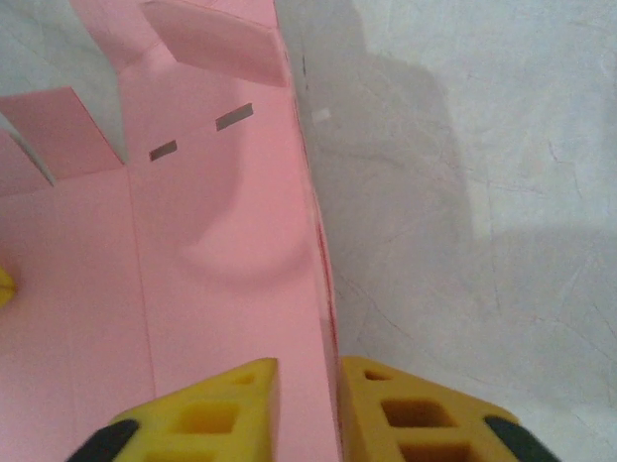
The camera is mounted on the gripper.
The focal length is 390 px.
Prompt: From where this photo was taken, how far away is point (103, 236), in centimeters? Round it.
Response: Looks like 19 cm.

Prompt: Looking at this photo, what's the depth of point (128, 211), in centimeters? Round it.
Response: Around 19 cm.

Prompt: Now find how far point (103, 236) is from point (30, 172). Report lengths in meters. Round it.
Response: It comes to 0.05 m.

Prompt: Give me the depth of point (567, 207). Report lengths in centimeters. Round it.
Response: 17 cm from the camera.

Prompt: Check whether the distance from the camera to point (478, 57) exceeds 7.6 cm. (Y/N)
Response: Y

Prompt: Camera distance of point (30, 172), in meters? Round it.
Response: 0.19 m or so.

